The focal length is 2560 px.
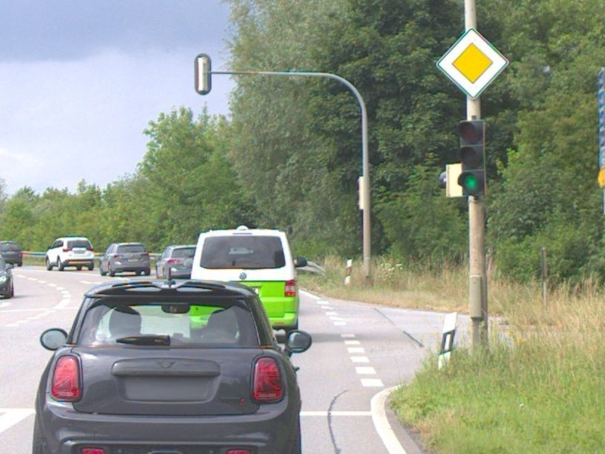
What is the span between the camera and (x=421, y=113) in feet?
262

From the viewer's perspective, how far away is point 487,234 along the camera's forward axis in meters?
68.6

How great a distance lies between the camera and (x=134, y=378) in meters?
15.4

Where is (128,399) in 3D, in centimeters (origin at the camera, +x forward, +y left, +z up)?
(1549, 106, -104)

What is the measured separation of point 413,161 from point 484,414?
5720 centimetres

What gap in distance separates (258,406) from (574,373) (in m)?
11.7

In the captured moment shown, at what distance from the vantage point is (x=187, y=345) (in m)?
15.6

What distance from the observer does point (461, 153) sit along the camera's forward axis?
260 feet

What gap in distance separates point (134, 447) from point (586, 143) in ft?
174

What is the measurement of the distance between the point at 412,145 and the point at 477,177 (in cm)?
244

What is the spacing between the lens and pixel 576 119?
240 feet

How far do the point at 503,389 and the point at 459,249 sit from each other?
41.6m

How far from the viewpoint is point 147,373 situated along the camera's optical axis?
15437 mm

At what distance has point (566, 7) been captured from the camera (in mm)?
80332

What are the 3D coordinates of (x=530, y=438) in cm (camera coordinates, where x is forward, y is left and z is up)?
(1999, -177, -163)

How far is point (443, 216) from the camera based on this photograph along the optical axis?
223ft

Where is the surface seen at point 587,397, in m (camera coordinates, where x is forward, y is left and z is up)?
(23.92, -2.64, -1.57)

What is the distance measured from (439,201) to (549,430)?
1846 inches
